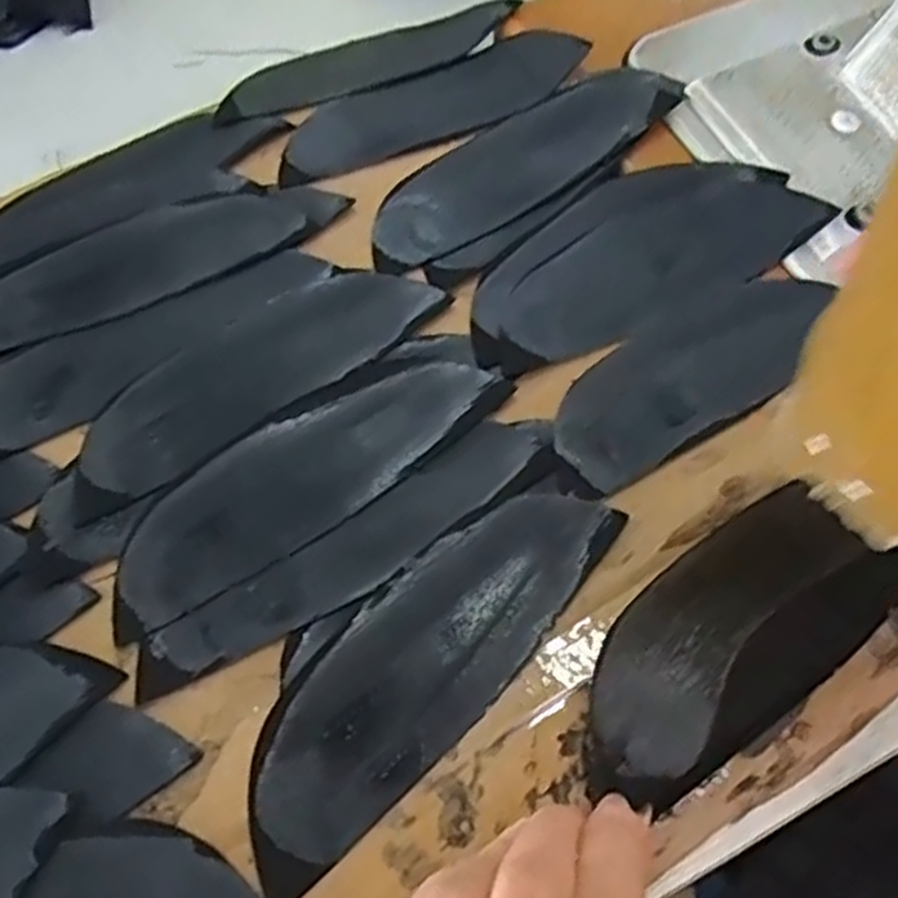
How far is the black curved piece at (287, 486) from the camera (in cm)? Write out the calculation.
Edge pixels: (116, 600), (504, 378)
Physical size ≈ 15.1 cm
Size in the image = √((504 - 116)² + (600 - 378)²) = 447 px
Focal length ≈ 880 px
Depth = focal length · physical size / size in the image = 880 · 15.1 / 447 = 29.7 cm
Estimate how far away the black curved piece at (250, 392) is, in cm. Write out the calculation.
Edge pixels: (74, 512), (434, 288)
Physical size ≈ 15.3 cm
Size in the image = √((434 - 74)² + (512 - 288)²) = 424 px
Depth = focal length · physical size / size in the image = 880 · 15.3 / 424 = 31.8 cm
